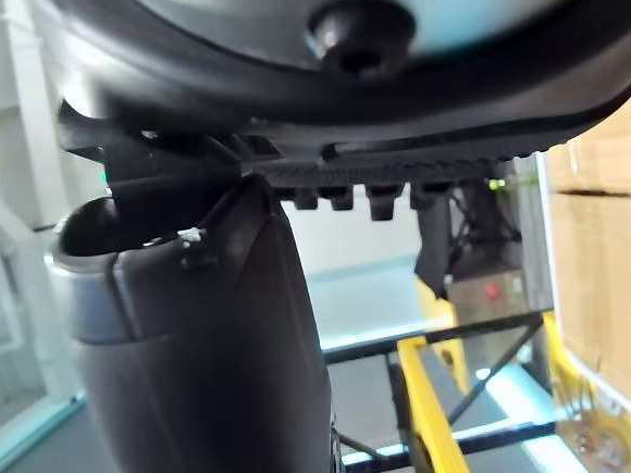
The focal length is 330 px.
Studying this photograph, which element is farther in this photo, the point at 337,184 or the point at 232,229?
the point at 337,184

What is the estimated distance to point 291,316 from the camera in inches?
2.91

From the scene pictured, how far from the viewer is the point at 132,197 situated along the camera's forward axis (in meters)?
0.064

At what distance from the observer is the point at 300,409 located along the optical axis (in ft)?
0.249

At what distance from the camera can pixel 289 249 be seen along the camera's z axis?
0.259 feet

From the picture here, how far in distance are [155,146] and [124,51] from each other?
0.017 m

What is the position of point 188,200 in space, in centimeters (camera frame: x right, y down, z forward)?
(-2.5, -0.7, 6.5)

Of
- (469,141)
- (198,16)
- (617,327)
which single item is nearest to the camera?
(198,16)

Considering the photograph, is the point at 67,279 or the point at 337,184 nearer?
the point at 67,279

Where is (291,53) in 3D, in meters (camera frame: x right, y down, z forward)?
(-0.004, -0.028, 0.051)

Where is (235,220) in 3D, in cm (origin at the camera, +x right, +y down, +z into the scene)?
(-1.5, -0.3, 6.2)

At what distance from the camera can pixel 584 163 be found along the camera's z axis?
0.399 meters

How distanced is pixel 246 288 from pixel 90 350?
0.026 meters

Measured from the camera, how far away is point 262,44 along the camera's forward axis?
0.050m

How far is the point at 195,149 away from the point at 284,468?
69mm

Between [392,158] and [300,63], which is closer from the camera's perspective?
[300,63]

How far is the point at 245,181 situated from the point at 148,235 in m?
0.022

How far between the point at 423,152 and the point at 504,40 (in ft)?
0.089

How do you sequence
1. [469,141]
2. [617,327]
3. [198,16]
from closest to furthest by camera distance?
[198,16]
[469,141]
[617,327]

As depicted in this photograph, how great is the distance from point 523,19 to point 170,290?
0.068 metres

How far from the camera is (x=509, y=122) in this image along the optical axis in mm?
64

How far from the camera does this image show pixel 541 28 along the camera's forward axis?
0.050 m

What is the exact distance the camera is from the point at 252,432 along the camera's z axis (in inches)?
2.52
